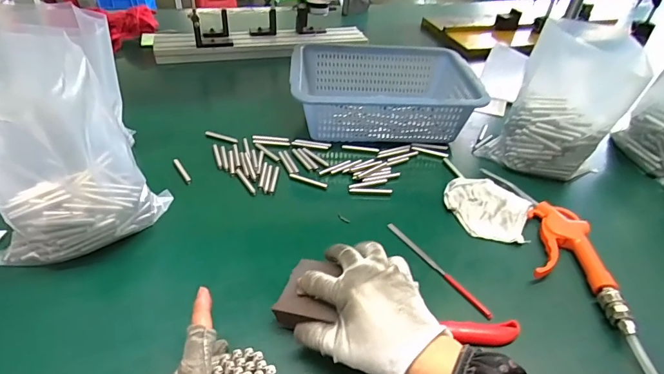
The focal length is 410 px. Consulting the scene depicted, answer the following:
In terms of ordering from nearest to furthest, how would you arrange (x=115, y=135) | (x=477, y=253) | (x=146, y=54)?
(x=115, y=135)
(x=477, y=253)
(x=146, y=54)

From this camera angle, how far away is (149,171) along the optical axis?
1.885ft

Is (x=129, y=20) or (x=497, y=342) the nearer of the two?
(x=497, y=342)

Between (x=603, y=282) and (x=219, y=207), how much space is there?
45.7 cm

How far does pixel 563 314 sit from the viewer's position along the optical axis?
425 millimetres

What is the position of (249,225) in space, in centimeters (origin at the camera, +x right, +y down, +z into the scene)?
(-10.5, 4.8, 51.3)

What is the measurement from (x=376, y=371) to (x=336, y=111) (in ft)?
1.627

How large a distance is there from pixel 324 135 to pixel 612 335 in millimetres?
475

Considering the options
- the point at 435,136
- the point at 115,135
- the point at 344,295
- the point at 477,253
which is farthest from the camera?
the point at 435,136

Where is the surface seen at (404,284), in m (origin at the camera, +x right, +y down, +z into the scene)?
(0.063, 0.085, 0.355)

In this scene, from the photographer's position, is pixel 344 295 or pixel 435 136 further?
pixel 435 136

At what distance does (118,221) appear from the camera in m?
0.438

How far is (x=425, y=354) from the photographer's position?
0.300 metres

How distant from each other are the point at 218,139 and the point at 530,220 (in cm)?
47.7

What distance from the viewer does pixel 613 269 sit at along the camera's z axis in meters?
0.712

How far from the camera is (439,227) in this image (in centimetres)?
52.4

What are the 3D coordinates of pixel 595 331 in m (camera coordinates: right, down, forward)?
(0.268, 0.147, 0.414)

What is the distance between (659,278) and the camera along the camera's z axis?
0.642 meters

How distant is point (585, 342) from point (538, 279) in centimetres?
7.4

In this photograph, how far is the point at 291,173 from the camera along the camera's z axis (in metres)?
0.590

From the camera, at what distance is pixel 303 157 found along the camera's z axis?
24.50 inches

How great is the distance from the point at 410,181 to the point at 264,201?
21.3 centimetres

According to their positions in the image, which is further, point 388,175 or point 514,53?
point 514,53
